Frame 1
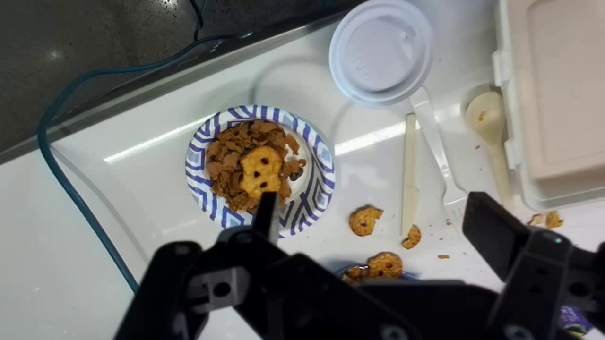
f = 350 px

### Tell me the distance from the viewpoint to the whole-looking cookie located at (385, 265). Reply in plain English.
Roughly 42 centimetres from the viewpoint.

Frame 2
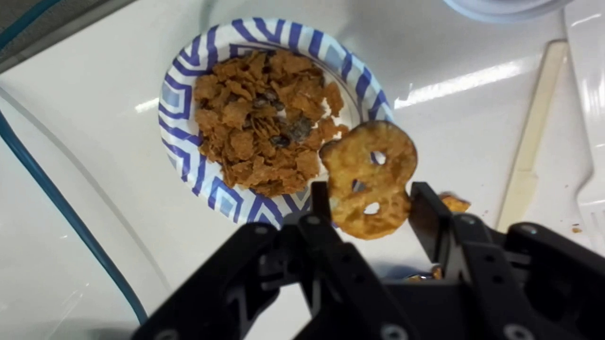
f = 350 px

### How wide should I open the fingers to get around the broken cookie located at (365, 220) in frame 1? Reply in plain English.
Best guess: 3 centimetres.

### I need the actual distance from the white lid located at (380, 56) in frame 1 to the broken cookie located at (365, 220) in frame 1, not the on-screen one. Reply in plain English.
Approximately 18 centimetres.

